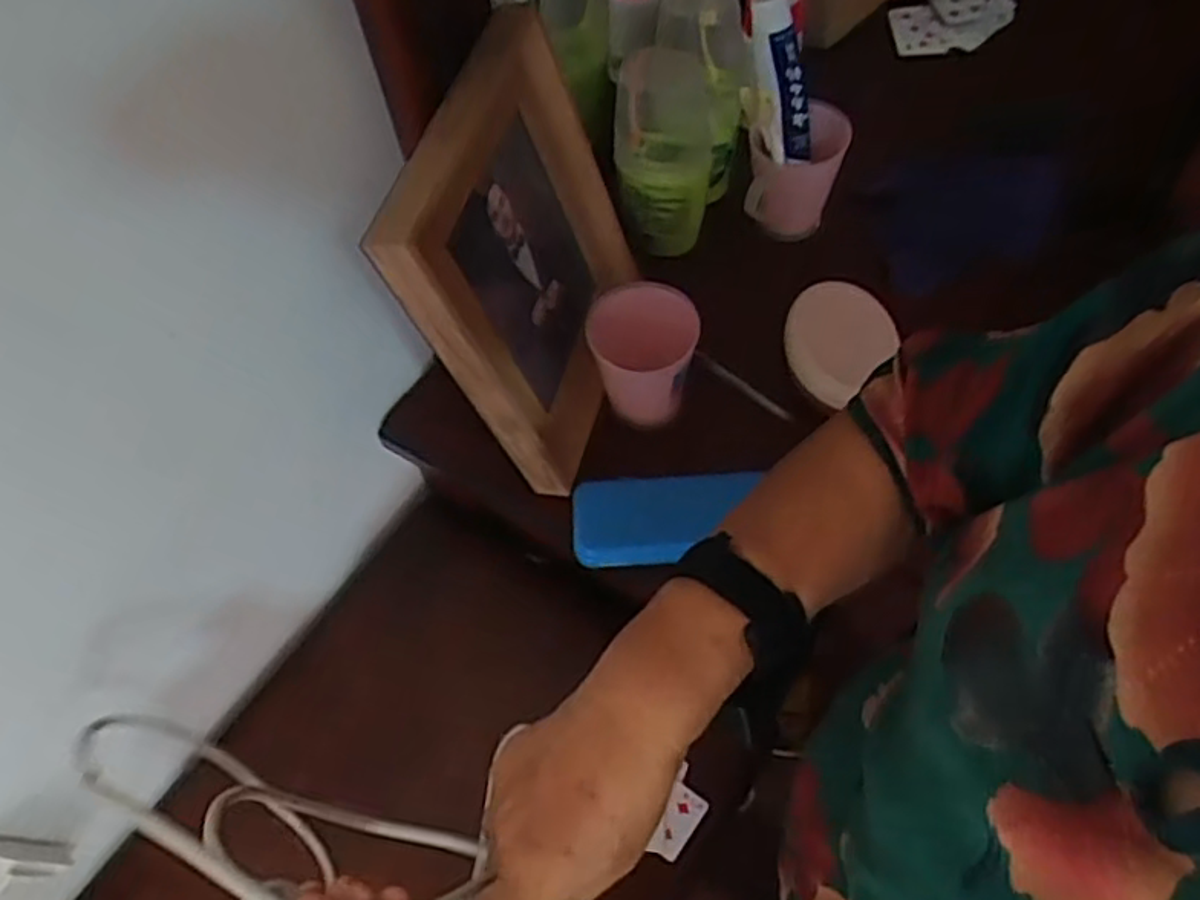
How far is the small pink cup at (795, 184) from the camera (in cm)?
85.9
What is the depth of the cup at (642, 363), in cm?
77.0
